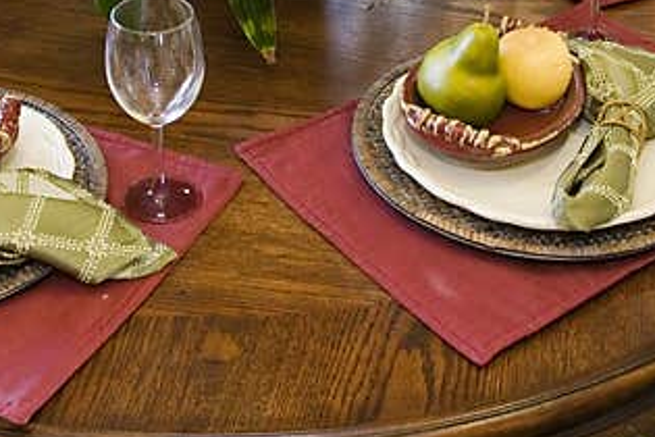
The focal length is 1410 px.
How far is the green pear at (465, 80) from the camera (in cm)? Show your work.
Edge pixels: (475, 21), (475, 127)
Real size ≈ 8.5 cm
Size in pixels = 127 - 21 = 106 px
Depth = focal length × real size / size in pixels = 1410 × 8.5 / 106 = 113.1 cm
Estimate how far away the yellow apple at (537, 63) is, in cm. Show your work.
Edge pixels: (535, 26), (535, 111)
Real size ≈ 6.9 cm
Size in pixels = 111 - 26 = 85 px
Depth = focal length × real size / size in pixels = 1410 × 6.9 / 85 = 114.5 cm
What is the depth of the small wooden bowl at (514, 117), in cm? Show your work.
Edge pixels: (399, 92), (585, 92)
Real size ≈ 14.9 cm
Size in pixels = 585 - 399 = 186 px
Depth = focal length × real size / size in pixels = 1410 × 14.9 / 186 = 113.0 cm
